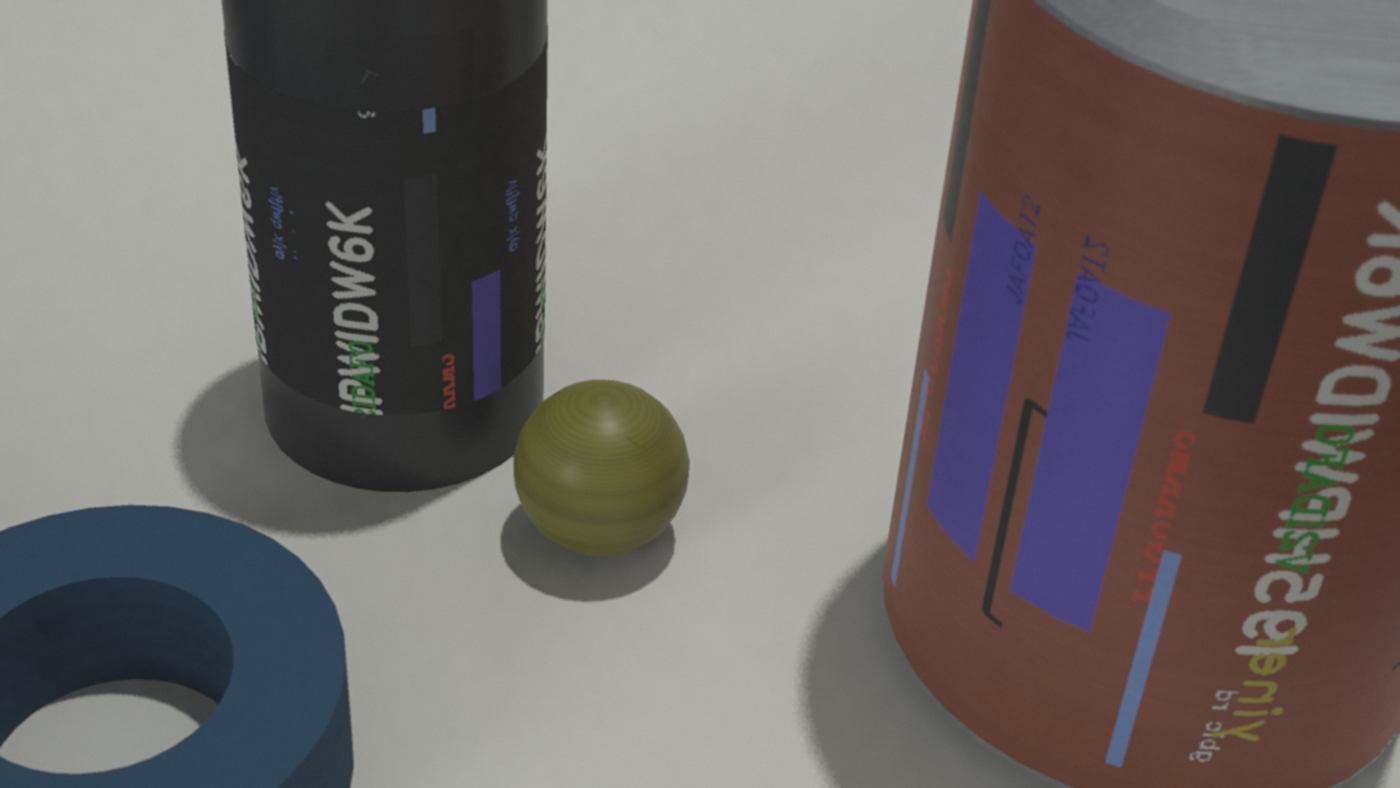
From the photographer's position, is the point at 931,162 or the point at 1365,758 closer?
the point at 1365,758

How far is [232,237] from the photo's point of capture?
34.7 cm

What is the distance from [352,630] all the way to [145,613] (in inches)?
1.16

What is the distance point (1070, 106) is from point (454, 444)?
122 mm

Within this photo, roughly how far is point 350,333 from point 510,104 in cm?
4.0

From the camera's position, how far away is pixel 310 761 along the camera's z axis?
238 mm

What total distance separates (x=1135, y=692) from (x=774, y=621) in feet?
0.191

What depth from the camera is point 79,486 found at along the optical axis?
29.7 centimetres

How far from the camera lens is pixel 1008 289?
0.226 meters

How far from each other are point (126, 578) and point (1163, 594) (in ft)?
0.420

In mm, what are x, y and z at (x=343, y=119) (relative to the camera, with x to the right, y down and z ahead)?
(-46, -35, 259)

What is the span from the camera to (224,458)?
0.996ft

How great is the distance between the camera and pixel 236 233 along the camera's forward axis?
13.72 inches

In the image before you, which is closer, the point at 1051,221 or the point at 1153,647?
the point at 1051,221

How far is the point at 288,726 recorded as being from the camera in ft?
0.786

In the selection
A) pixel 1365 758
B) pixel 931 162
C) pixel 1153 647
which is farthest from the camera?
pixel 931 162

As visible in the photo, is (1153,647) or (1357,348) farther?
(1153,647)

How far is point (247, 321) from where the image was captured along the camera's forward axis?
12.98 inches

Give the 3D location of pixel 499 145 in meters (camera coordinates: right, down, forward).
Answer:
(-0.027, -0.033, 0.270)

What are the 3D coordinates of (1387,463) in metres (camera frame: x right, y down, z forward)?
(0.074, 0.008, 0.220)

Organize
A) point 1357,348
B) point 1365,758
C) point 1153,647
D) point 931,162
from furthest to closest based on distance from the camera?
point 931,162 > point 1365,758 > point 1153,647 > point 1357,348

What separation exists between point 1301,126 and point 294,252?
0.459 feet

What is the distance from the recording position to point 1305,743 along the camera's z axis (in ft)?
0.819
